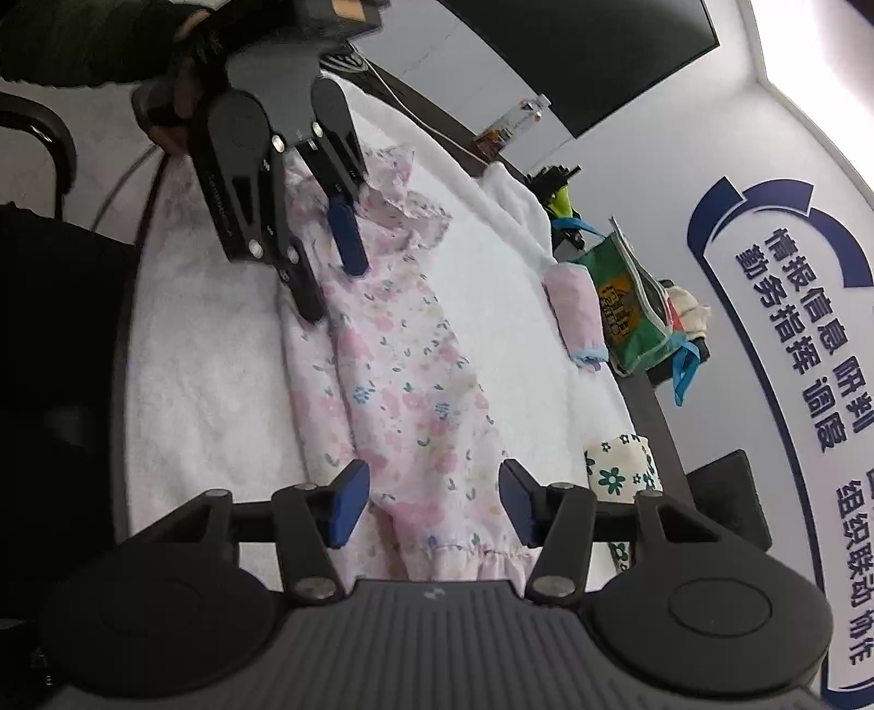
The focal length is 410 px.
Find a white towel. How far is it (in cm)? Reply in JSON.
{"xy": [202, 350], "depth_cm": 18.6}
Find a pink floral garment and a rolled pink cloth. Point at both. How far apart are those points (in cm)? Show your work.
Pink floral garment: pixel (405, 383), depth ≈ 26.6 cm
Rolled pink cloth: pixel (579, 312), depth ≈ 58.3 cm
Difference across the image ≈ 25.4 cm
Depth difference = 58.3 − 26.6 = 31.7 cm
Total distance = √(difference across the image² + depth difference²) = √(25.4² + 31.7²) = 40.6 cm
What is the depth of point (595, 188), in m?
2.72
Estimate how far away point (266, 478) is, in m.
0.18
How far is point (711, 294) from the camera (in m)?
2.17
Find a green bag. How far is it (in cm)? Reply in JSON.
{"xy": [629, 306], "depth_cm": 73.0}
